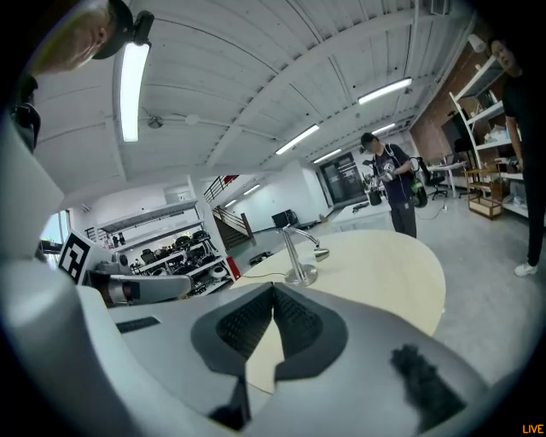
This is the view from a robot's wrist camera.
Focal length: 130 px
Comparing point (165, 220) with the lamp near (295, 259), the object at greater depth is point (165, 220).
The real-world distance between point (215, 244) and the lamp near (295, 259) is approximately 2.5 meters.
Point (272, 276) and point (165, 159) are 3.1 meters apart.
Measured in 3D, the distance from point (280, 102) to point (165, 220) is 8.5 meters.
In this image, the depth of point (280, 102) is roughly 1.9 meters.
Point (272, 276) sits 0.7 meters from the camera.
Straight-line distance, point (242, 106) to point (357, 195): 5.4 meters.
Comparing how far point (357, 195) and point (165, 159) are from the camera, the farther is point (357, 195).
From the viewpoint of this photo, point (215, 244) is 2.6 meters away.
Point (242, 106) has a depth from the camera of 1.7 meters.
